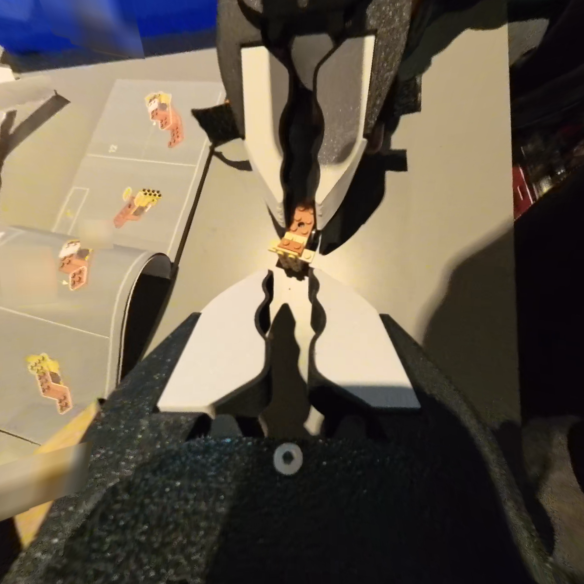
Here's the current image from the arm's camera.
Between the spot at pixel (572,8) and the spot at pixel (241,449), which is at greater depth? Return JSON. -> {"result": "spot at pixel (572,8)"}
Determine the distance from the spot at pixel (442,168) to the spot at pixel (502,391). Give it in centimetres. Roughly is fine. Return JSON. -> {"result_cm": 16}
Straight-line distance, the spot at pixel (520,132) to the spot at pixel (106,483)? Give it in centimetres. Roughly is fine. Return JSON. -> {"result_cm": 34}
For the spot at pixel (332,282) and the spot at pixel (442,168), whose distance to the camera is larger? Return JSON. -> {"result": "spot at pixel (442,168)"}
